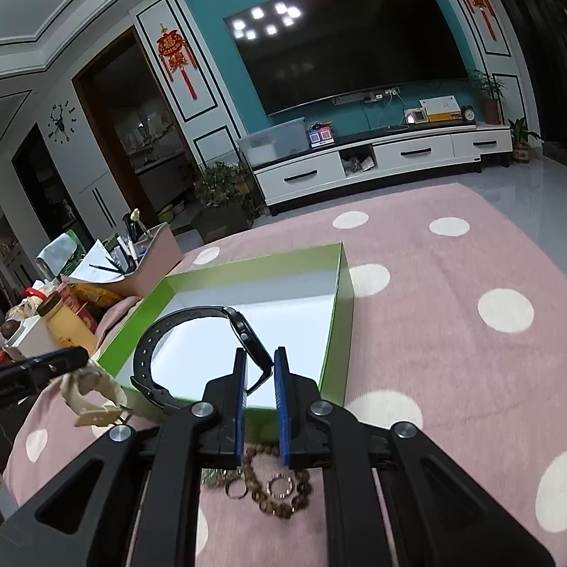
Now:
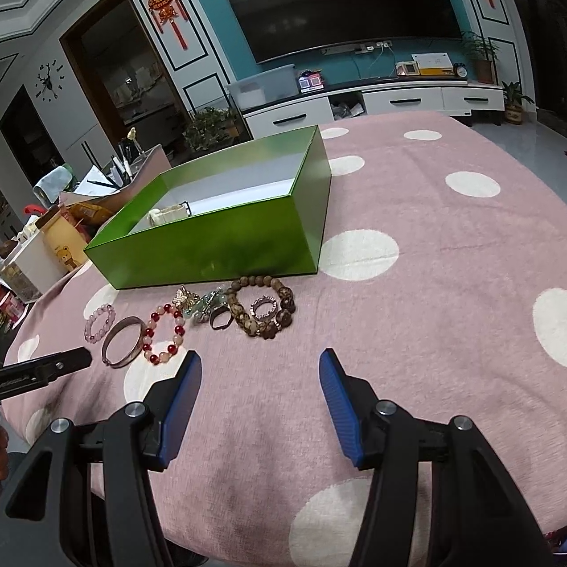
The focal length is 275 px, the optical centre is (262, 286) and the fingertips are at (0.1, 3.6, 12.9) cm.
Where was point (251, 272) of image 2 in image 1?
[266, 442]
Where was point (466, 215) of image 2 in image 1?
[498, 363]
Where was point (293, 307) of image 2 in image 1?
[309, 489]
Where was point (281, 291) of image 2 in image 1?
[298, 474]
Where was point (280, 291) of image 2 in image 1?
[297, 474]
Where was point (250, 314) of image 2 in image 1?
[266, 493]
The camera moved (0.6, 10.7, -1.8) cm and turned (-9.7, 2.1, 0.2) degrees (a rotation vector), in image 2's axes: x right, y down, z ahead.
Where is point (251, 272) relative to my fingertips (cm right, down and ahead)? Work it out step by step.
Match in image 1: (266, 442)
Lens distortion: too large to triangulate
Depth by eye ≈ 24.1 cm
Right of the camera = (x - centre x) · depth / focal length = (251 - 262) · 24.1 / 275 = -1.0 cm
Down from the camera = (y - centre y) · depth / focal length = (272 - 286) · 24.1 / 275 = -1.2 cm
From the fingertips = (right, down, depth) - fingertips = (-1.0, -1.2, 24.1) - (0.1, 3.6, 12.9) = (-1.1, -4.8, 11.2) cm
Would closing now pinch that exact spot? no
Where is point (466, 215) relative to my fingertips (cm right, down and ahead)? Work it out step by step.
Match in image 1: (498, 363)
Lens distortion: too large to triangulate
Depth by eye ≈ 20.5 cm
Right of the camera ≈ 19.8 cm
Down from the camera ≈ -6.9 cm
From the fingertips = (right, down, depth) - fingertips = (19.8, -6.9, 20.5) - (0.1, 3.6, 12.9) = (19.7, -10.5, 7.6) cm
Would closing now pinch that exact spot? no
